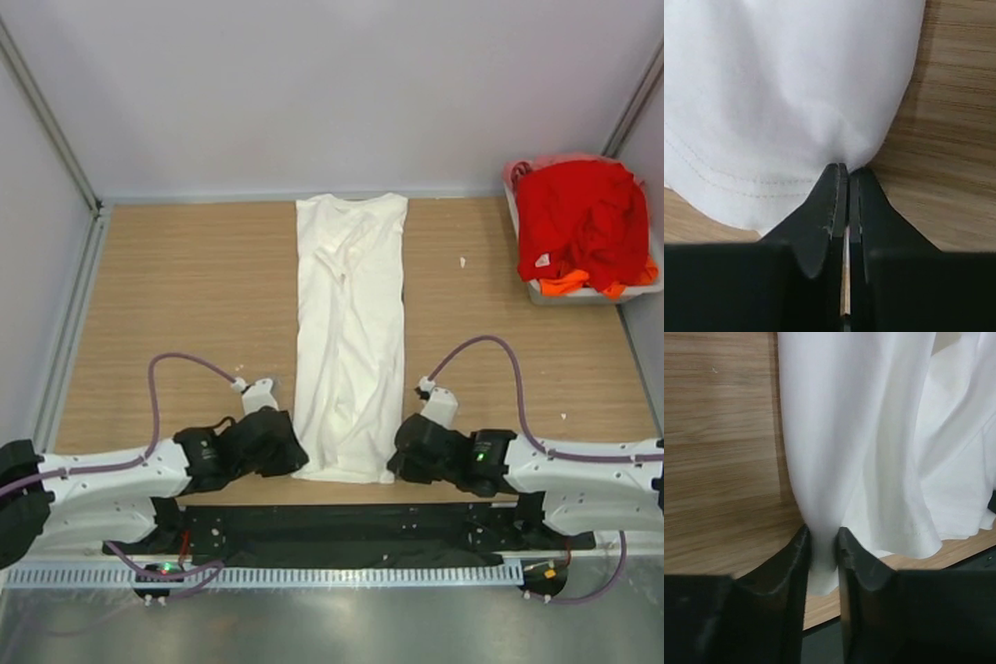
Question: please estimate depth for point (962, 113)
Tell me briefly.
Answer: Point (962, 113) sits 5.0 inches from the camera.

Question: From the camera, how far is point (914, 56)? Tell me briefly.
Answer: The camera sees point (914, 56) at a depth of 4.9 inches.

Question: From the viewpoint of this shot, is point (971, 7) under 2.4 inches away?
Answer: no

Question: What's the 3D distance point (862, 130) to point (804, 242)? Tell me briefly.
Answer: Point (862, 130) and point (804, 242) are 2.1 inches apart.

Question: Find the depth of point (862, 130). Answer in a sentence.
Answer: From the look of it, point (862, 130) is 5.3 inches from the camera.

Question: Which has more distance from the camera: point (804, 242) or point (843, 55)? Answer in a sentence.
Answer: When point (843, 55) and point (804, 242) are compared by camera distance, the farther is point (843, 55).

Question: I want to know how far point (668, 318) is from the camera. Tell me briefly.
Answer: Measured from the camera, point (668, 318) is 1.3 inches away.

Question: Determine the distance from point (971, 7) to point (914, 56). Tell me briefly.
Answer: The distance of point (971, 7) from point (914, 56) is about 0.8 inches.

